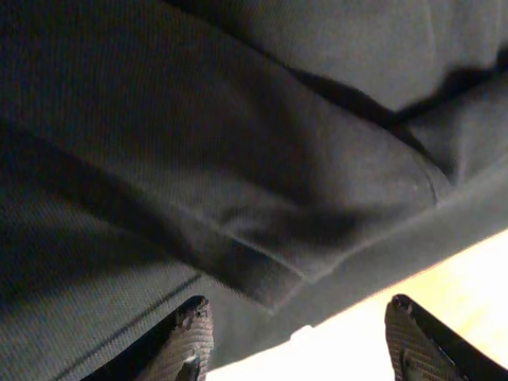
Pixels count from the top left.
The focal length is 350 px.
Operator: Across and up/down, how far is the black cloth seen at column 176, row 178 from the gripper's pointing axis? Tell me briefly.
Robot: The gripper should go 3.4 centimetres left and 3.3 centimetres up.
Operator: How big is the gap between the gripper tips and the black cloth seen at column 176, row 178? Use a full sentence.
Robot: From the end effector fingertips to the black cloth seen at column 176, row 178 it is 5.0 centimetres.
